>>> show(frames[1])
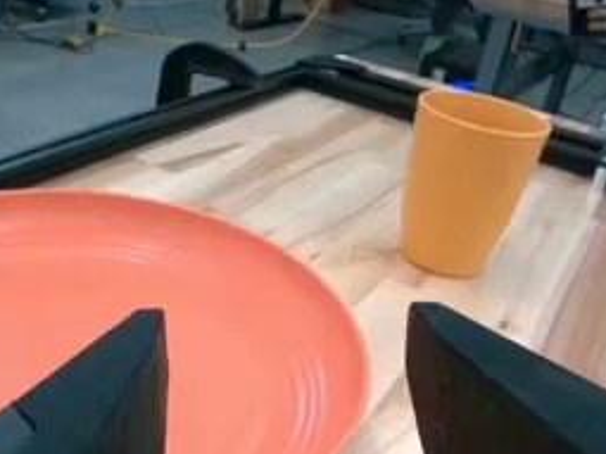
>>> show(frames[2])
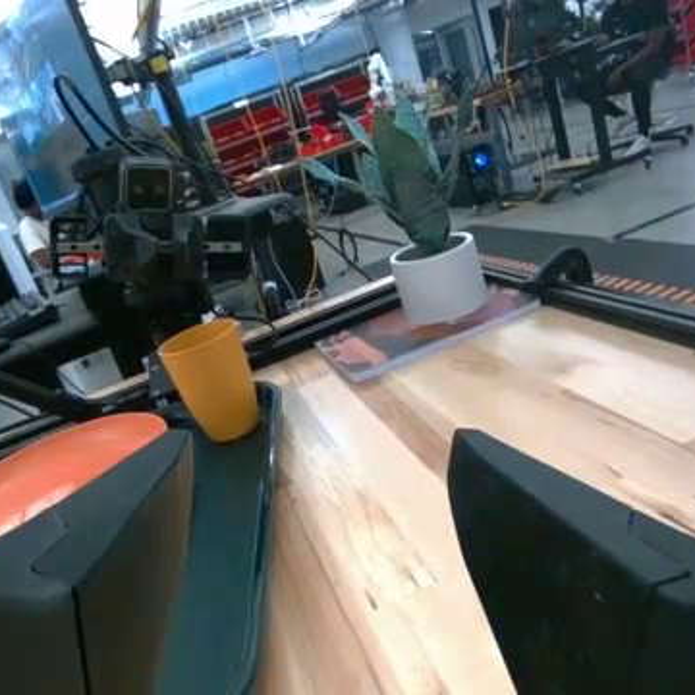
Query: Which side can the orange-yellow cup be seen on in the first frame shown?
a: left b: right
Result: b
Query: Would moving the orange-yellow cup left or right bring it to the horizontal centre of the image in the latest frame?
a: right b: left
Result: a
